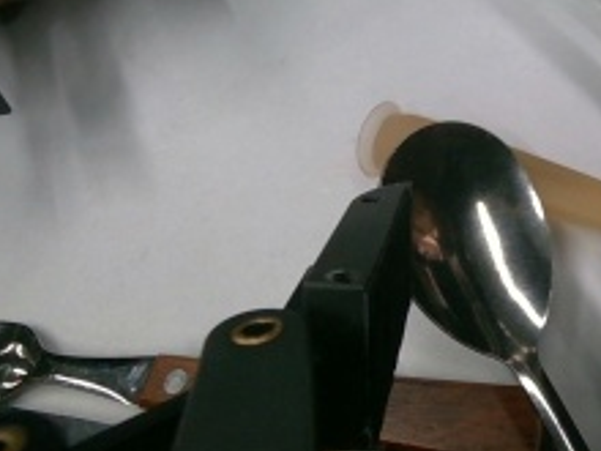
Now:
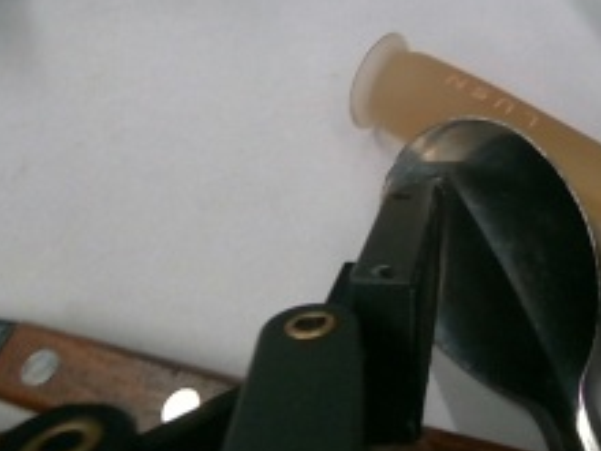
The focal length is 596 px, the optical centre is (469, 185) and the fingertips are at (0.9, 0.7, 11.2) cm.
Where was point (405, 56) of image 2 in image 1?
[398, 117]
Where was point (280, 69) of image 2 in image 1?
[312, 144]
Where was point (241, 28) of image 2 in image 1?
[282, 118]
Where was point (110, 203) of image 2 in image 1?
[207, 265]
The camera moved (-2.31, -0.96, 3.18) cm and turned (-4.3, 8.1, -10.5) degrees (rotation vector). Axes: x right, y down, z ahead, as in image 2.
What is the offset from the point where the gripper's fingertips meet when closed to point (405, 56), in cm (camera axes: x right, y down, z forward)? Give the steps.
Match in image 1: (398, 117)
Lens distortion: small
With the camera's turn undone = (398, 117) rotated by (4.3, -8.1, 10.5) degrees = (328, 49)
Shift in x = 328 - 405 = -77 px
Pixels from centre = 328 - 469 = -141 px
Depth = (focal length · move right - pixels from centre · move ahead) / shift = (596 · (-2.31) - (-141) · 3.18) / (-77) = (-1376.76 - (-448.38)) / (-77) = -928.38 / (-77) = 12.1 cm
Right of the camera = (x - centre x) · depth / focal length = (405 - 469) · 12.1 / 596 = -1.3 cm
Down from the camera = (y - centre y) · depth / focal length = (56 - 185) · 12.1 / 596 = -2.6 cm
From the fingertips = (right, down, depth) - fingertips = (-1.3, -2.6, 12.1) - (0.9, 0.7, 11.2) = (-2.2, -3.3, 0.9) cm
Would the fingertips close on that exact spot? no
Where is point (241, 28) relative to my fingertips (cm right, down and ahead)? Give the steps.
Match in image 1: (282, 118)
Lens distortion: small
With the camera's turn undone = (282, 118) rotated by (4.3, -8.1, 10.5) degrees = (203, 24)
Shift in x = 203 - 241 = -38 px
Pixels from centre = 203 - 469 = -266 px
Depth = (focal length · move right - pixels from centre · move ahead) / shift = (596 · (-2.31) - (-266) · 3.18) / (-38) = (-1376.76 - (-845.88)) / (-38) = -530.88 / (-38) = 14.0 cm
Right of the camera = (x - centre x) · depth / focal length = (241 - 469) · 14.0 / 596 = -5.4 cm
Down from the camera = (y - centre y) · depth / focal length = (28 - 185) · 14.0 / 596 = -3.7 cm
From the fingertips = (right, down, depth) - fingertips = (-5.4, -3.7, 14.0) - (0.9, 0.7, 11.2) = (-6.3, -4.4, 2.8) cm
Would the fingertips close on that exact spot? no
